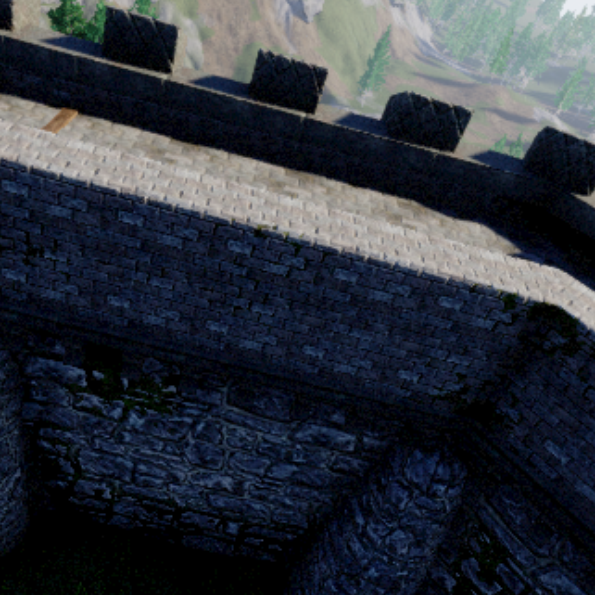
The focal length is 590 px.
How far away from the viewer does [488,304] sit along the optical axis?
8440 millimetres

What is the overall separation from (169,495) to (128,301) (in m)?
5.61

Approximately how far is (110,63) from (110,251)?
4388mm

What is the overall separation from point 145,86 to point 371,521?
9034 mm

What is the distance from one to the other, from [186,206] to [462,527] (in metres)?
7.91

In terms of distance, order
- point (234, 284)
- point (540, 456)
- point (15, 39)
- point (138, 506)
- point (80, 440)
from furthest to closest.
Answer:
point (138, 506), point (80, 440), point (15, 39), point (540, 456), point (234, 284)

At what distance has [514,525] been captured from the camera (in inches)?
416

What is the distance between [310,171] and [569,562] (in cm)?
799

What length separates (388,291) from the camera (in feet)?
27.5

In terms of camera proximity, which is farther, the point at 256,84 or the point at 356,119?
the point at 356,119

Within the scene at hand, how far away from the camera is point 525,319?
8.58 meters

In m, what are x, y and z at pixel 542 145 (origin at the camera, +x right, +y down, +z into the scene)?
(4.73, -3.00, 11.71)

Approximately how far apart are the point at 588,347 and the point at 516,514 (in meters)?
3.69

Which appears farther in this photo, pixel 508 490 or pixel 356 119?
pixel 356 119

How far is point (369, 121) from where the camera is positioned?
1180 centimetres

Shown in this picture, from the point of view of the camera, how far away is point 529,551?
10508 mm

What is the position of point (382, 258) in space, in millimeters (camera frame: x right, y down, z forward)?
(1116, -550, 8054)

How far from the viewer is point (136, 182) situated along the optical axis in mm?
7690

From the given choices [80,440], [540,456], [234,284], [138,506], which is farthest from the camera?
[138,506]

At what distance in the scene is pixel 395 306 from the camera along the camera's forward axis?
8.53m

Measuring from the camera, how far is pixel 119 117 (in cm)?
1107

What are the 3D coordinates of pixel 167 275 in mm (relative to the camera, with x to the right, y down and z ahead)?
(-1877, -338, 8347)

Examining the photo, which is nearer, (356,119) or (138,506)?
(356,119)
